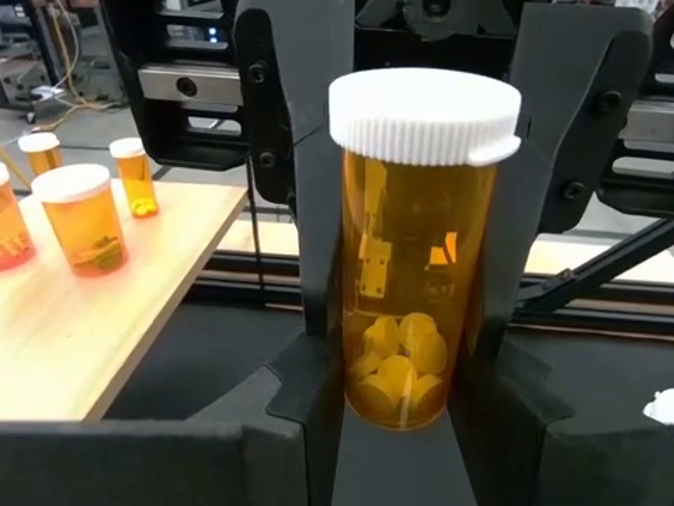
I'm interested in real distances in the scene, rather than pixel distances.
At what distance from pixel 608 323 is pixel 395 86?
0.500 meters

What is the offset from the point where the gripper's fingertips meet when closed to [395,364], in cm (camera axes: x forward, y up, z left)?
(-2.6, 0.0, 0.2)

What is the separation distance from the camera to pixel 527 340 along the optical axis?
467 mm

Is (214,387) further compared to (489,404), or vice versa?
(214,387)

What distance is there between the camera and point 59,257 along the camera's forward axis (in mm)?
337

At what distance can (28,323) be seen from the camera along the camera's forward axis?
27.7 centimetres

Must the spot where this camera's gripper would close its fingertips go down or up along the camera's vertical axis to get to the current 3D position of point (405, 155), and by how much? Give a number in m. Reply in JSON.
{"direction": "up", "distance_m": 0.034}

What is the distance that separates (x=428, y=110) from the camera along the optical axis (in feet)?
0.203

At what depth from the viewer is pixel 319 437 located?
0.072 m

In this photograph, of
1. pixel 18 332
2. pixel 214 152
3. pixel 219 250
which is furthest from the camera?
pixel 219 250

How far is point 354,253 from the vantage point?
0.253ft

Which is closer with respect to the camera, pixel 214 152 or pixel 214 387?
pixel 214 152

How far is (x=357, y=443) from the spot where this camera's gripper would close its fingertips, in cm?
29.6

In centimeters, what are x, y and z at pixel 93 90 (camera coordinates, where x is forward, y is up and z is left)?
(354.9, 125.3, 188.0)

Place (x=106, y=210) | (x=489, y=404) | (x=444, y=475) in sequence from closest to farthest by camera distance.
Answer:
(x=489, y=404), (x=106, y=210), (x=444, y=475)

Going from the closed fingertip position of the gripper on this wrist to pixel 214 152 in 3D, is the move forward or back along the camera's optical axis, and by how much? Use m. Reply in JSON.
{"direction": "forward", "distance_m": 0.050}

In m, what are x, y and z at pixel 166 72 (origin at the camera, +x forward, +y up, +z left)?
(0.136, 0.053, 0.050)

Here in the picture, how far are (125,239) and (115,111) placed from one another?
3.954 meters

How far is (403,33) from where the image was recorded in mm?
123

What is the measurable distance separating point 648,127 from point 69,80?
4.104 meters

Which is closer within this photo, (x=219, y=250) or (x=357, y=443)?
(x=357, y=443)

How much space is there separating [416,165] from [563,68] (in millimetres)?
57

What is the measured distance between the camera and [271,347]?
0.464 m

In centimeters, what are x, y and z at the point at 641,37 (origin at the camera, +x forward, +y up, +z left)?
(9.5, 4.6, -6.5)

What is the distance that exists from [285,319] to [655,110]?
420 mm

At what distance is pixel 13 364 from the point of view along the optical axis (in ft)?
0.820

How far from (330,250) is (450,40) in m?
0.077
